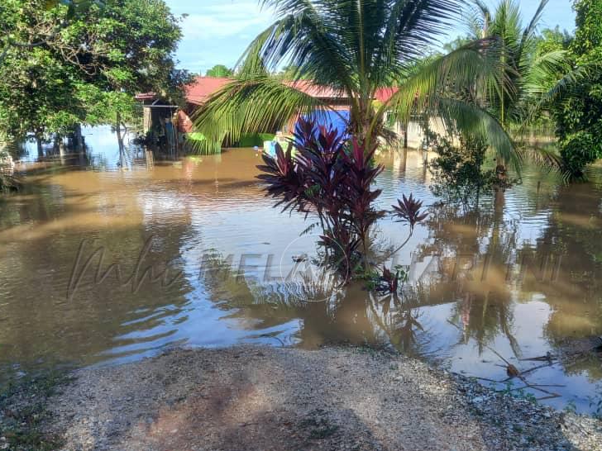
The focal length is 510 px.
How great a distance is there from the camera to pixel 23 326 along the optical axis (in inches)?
240

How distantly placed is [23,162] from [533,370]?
23535 mm

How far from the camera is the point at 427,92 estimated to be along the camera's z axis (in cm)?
654

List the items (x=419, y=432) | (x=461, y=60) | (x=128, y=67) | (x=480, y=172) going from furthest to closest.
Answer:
(x=128, y=67)
(x=480, y=172)
(x=461, y=60)
(x=419, y=432)

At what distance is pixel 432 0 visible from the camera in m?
6.84

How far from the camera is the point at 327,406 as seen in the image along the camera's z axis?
3.97 metres

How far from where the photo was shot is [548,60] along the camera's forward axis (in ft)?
39.7

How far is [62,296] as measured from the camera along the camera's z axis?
7085 mm

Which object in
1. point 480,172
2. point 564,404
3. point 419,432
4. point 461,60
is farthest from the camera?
point 480,172

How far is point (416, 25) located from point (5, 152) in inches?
508

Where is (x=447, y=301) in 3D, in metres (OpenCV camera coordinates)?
(1.98, 1.03, 6.83)

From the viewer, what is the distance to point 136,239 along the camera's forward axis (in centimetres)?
1016

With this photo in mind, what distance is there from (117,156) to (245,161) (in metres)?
6.98

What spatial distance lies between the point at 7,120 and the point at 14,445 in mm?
13083

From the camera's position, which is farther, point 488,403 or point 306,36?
point 306,36

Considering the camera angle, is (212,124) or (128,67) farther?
(128,67)

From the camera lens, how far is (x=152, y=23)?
18922 mm

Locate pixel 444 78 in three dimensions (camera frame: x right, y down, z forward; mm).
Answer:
(1796, -1841, 6428)

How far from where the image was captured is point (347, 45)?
277 inches

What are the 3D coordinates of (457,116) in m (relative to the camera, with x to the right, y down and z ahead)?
(2.17, -1.50, 7.08)

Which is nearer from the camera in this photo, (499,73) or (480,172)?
(499,73)

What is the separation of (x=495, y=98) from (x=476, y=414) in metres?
9.01

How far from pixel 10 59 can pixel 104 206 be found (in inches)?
162
